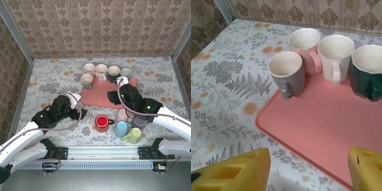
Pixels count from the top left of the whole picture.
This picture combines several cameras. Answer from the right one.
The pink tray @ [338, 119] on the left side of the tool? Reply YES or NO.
NO
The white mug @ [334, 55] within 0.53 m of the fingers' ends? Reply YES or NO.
YES
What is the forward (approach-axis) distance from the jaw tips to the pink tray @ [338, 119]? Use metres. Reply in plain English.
Along the gripper's pointing direction, the pink tray @ [338, 119] lies ahead of the fingertips by 0.242 m.
